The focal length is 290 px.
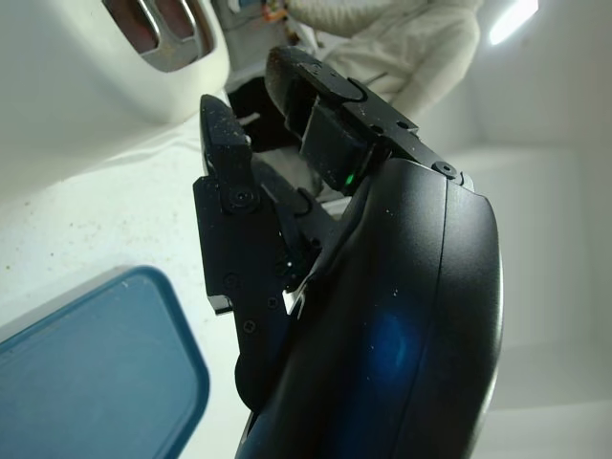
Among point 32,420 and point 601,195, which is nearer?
point 32,420

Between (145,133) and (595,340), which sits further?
(595,340)

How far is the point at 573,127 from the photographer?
242.1 cm

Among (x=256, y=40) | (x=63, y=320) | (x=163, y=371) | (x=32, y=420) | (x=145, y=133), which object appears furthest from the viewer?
(x=256, y=40)

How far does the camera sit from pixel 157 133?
11.6 cm

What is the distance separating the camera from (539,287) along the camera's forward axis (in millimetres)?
2661

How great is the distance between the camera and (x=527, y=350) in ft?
9.24

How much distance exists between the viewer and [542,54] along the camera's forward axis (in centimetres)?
236.8

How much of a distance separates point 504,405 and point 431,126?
272.7 cm

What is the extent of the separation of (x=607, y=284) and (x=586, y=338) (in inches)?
21.82

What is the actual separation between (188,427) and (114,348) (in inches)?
4.63

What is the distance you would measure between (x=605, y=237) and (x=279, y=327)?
143.14 inches

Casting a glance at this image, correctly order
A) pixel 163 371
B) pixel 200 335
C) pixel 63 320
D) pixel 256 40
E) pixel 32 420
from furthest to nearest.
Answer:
1. pixel 256 40
2. pixel 200 335
3. pixel 163 371
4. pixel 63 320
5. pixel 32 420

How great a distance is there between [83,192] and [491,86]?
3.32 metres

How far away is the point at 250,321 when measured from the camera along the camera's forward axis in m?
0.07

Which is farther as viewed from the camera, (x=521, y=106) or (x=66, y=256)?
(x=521, y=106)

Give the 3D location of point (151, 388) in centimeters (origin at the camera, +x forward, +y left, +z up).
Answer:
(24.7, 12.4, -14.2)

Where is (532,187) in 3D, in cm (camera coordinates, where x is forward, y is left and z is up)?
(256.8, -213.8, 32.6)

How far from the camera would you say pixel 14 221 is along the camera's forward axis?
0.17 metres

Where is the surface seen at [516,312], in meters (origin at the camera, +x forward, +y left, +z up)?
(2.739, -2.133, -0.848)

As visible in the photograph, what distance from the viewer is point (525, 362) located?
2.76m

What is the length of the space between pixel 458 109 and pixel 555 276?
179.9cm

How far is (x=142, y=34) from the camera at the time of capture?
0.376 feet
